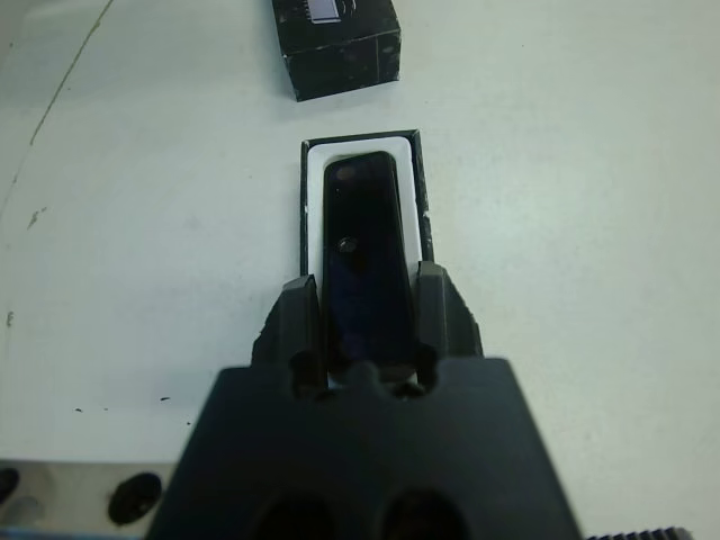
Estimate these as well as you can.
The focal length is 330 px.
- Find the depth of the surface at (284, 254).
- 146 millimeters
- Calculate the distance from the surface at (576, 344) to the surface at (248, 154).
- 166 millimeters
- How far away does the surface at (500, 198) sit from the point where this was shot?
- 148 millimeters
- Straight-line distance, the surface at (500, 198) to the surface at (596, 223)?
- 42 millimeters
